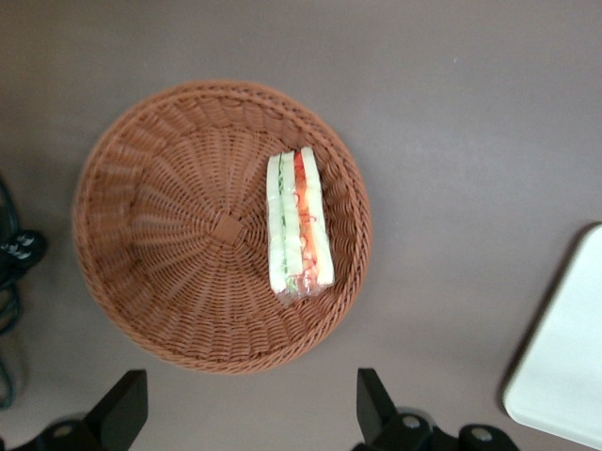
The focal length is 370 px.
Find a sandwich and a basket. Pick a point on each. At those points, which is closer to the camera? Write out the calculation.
Sandwich: pixel (299, 225), depth ≈ 31.3 cm
Basket: pixel (161, 235), depth ≈ 39.3 cm
Depths: 31.3 < 39.3
Answer: sandwich
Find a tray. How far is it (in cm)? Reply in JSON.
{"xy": [563, 365], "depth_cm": 43.9}
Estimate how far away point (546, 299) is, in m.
0.429
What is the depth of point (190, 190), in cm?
38.2
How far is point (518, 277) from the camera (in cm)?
42.4
